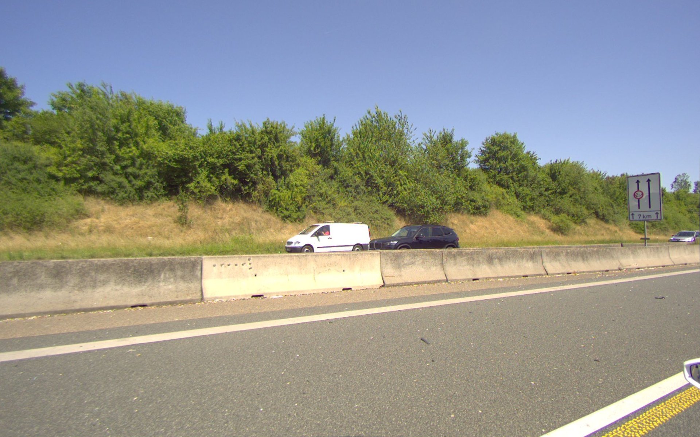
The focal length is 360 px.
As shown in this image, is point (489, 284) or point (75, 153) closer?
point (489, 284)

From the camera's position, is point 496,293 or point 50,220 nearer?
point 496,293

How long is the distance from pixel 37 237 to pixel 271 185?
17.0 metres

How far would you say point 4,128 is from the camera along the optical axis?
93.9 feet

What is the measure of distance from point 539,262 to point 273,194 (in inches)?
982

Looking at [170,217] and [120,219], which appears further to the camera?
[170,217]

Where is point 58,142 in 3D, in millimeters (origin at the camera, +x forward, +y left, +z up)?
(28832, 23626, 6047)

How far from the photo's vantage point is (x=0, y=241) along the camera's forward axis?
65.0ft

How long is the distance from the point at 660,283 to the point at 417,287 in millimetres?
6850

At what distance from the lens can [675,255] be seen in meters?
15.3

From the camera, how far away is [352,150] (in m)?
39.9

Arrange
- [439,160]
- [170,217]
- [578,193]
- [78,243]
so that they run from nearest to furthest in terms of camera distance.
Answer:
[78,243]
[170,217]
[439,160]
[578,193]

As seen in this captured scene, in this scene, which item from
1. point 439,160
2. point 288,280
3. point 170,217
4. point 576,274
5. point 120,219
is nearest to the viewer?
point 288,280

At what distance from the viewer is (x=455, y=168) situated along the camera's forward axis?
46.3m

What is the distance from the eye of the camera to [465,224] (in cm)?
4340

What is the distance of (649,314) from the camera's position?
614cm

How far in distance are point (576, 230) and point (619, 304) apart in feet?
183

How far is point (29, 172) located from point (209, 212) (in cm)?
1126

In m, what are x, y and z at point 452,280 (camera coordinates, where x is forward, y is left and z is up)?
(9.34, -2.61, -1.48)

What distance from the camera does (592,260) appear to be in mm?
12467

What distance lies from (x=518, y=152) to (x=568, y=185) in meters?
11.6

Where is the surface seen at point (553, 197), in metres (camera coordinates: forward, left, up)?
(58.54, -32.80, 3.79)

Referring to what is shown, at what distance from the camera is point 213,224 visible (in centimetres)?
2757
